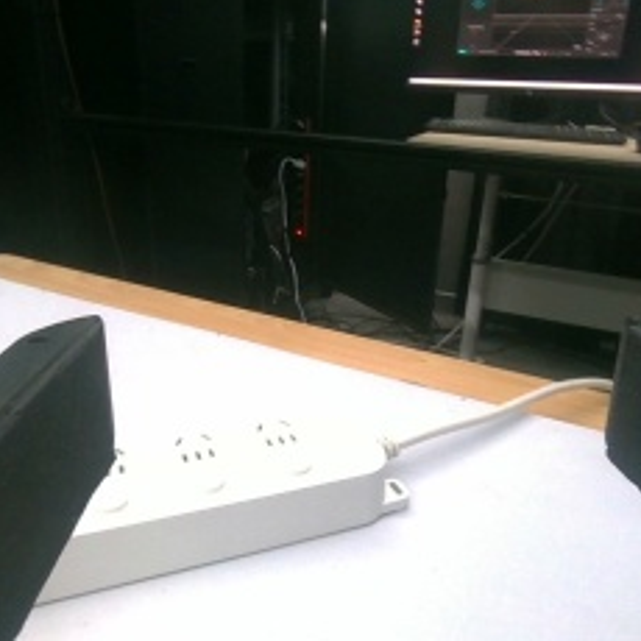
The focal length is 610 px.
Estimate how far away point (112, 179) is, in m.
1.653
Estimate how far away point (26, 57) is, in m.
1.472
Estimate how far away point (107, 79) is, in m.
1.532
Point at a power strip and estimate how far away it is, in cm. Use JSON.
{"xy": [210, 497], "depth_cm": 26.4}
